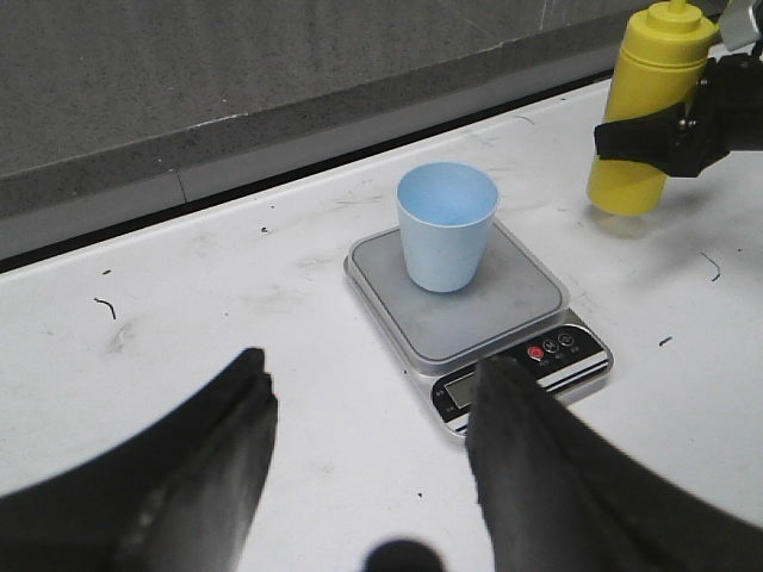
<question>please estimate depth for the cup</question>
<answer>461 mm.</answer>
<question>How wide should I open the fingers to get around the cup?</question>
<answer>64 mm.</answer>
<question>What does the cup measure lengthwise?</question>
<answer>99 mm.</answer>
